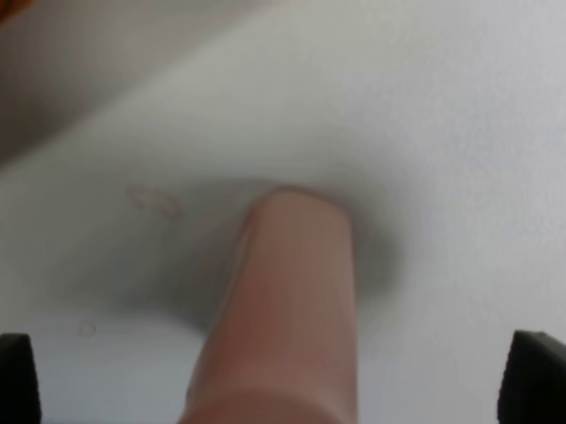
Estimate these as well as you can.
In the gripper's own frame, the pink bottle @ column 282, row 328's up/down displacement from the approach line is 0.8 inches up.
